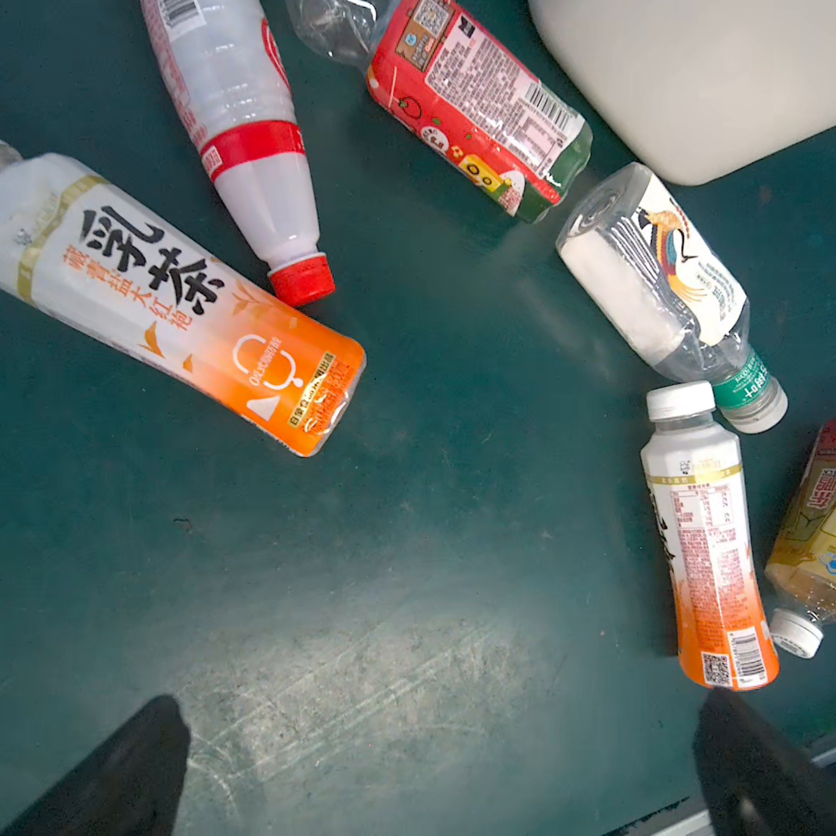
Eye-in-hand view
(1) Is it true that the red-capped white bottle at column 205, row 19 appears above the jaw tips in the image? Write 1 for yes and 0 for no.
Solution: 1.
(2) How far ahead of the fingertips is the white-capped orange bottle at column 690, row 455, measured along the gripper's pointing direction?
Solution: ~216 mm.
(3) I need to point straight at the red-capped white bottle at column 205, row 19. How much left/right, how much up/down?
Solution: Left 97 mm, then up 123 mm.
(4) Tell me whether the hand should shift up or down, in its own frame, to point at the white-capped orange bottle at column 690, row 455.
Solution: Down.
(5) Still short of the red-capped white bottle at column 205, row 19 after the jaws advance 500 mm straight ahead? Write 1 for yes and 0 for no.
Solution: 0
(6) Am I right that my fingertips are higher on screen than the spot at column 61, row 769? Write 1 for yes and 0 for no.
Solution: 1.
